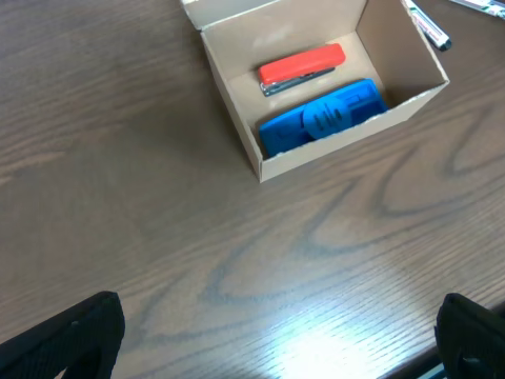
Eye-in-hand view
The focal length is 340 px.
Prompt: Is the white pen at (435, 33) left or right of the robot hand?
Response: The white pen at (435, 33)? right.

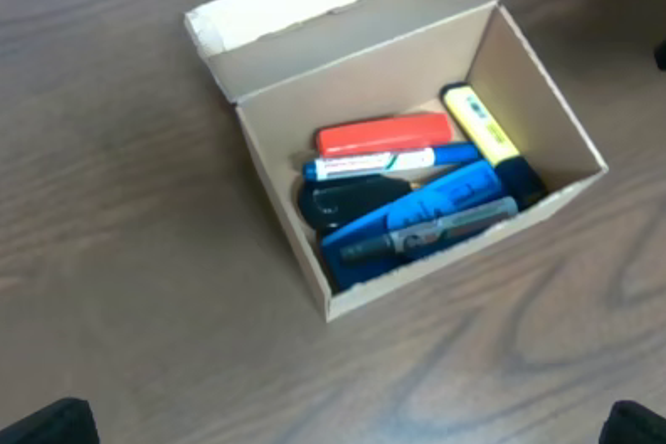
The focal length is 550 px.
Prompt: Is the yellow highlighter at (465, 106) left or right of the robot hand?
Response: The yellow highlighter at (465, 106)? right.

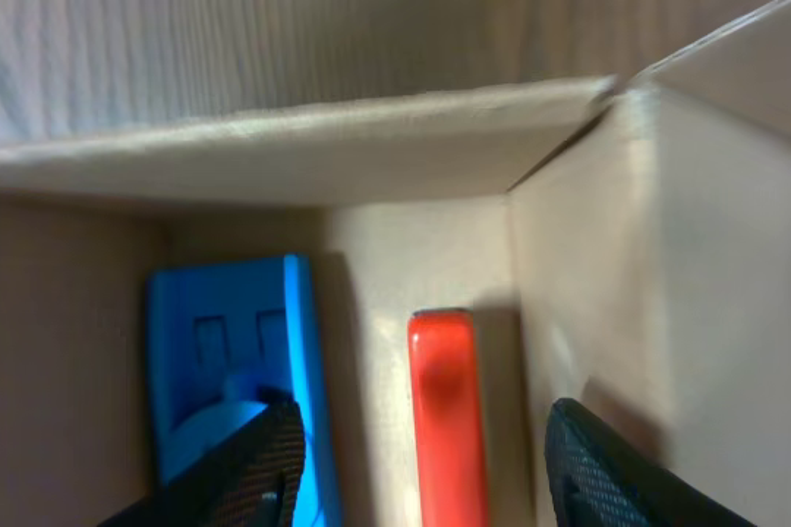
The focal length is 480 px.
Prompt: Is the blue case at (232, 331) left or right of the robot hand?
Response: The blue case at (232, 331)? left.

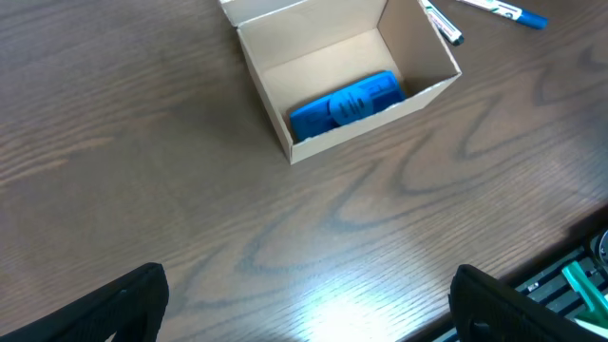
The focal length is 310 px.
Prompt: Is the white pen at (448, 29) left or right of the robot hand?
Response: The white pen at (448, 29)? right.

